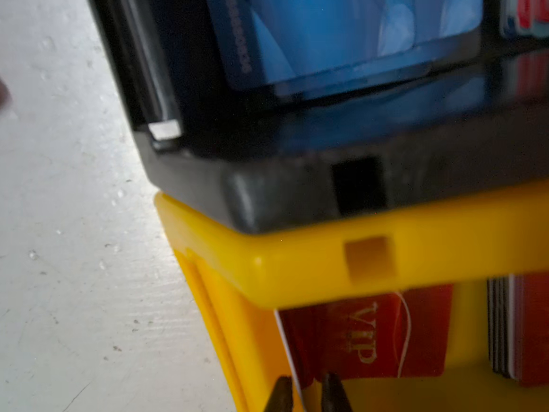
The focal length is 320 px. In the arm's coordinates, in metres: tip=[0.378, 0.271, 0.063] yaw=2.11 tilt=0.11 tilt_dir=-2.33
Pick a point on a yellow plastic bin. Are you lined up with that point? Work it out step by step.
Yellow plastic bin: at (460, 252)
Where the gripper would land: (308, 292)
Offset right in the picture ~ 0.022 m
Offset up in the picture ~ 0.062 m
Picture right, in the arm's axes = (cos(yaw), sin(yaw)) = (cos(2.11), sin(2.11)) = (-0.513, 0.858)
Picture up, in the arm's axes = (-sin(yaw), cos(yaw)) = (-0.858, -0.513)
Move = offset right * picture right + offset up * picture up = 0.022 * (-0.513, 0.858) + 0.062 * (-0.858, -0.513) = (-0.064, -0.013) m
Target = tip + move = (0.378, 0.271) + (-0.064, -0.013) = (0.314, 0.258) m
Distance to move = sqrt((-0.064)**2 + (-0.013)**2) = 0.065 m
Lined up (within 0.02 m)? 0.065 >= 0.02, so no
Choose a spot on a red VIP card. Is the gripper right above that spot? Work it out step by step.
Red VIP card: at (367, 336)
Where the gripper would land: (308, 292)
Offset right in the picture ~ 0.025 m
Offset up in the picture ~ -0.010 m
Picture right, in the arm's axes = (cos(yaw), sin(yaw)) = (cos(2.11), sin(2.11)) = (-0.513, 0.858)
Picture up, in the arm's axes = (-sin(yaw), cos(yaw)) = (-0.858, -0.513)
Move = offset right * picture right + offset up * picture up = 0.025 * (-0.513, 0.858) + (-0.010) * (-0.858, -0.513) = (-0.004, 0.027) m
Target = tip + move = (0.378, 0.271) + (-0.004, 0.027) = (0.374, 0.298) m
Distance to move = sqrt((-0.004)**2 + 0.027**2) = 0.027 m
Lined up (within 0.02 m)? 0.027 >= 0.02, so no
